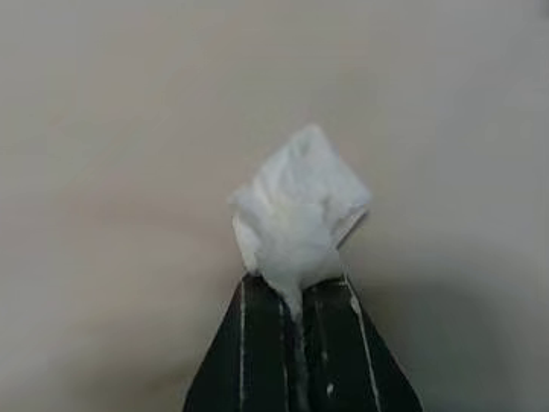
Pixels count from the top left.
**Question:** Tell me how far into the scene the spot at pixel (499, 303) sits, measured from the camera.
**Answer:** It's 4.0 inches away.

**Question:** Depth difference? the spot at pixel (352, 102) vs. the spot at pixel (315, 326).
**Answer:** 1.2 inches behind.

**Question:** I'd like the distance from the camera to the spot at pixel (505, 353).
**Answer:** I'd estimate 3.9 inches.

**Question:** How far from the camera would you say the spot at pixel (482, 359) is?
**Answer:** The depth is 3.9 inches.

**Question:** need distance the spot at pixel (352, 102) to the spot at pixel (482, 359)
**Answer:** Straight line: 1.9 inches.

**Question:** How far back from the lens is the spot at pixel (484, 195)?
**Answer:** Maybe 4.2 inches.

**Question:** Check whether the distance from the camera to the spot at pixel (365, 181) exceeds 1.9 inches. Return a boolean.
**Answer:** true

